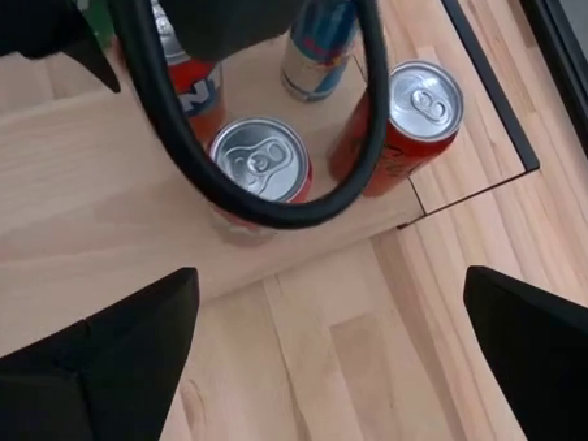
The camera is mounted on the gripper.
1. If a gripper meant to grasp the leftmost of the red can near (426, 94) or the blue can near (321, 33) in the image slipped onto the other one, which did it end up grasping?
The red can.
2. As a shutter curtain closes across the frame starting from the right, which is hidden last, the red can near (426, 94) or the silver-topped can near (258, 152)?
The silver-topped can.
